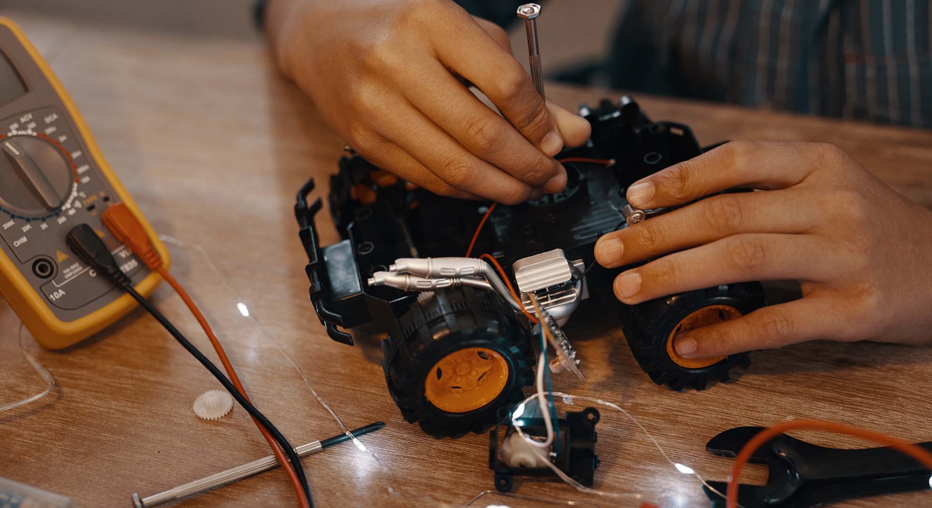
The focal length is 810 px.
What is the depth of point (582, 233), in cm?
32.6
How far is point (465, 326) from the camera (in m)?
0.283
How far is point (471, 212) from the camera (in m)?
0.353
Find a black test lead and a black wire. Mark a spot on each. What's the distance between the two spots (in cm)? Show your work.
Black test lead: at (118, 280), depth ≈ 35.4 cm
Black wire: at (228, 386), depth ≈ 32.2 cm
Gap in the image plane ≈ 7.0 cm
Depth gap = 35.4 − 32.2 = 3.2 cm
Total distance = √(gap in the image plane² + depth gap²) = √(7.0² + 3.2²) = 7.7 cm
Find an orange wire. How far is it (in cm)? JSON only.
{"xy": [235, 380], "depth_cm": 33.1}
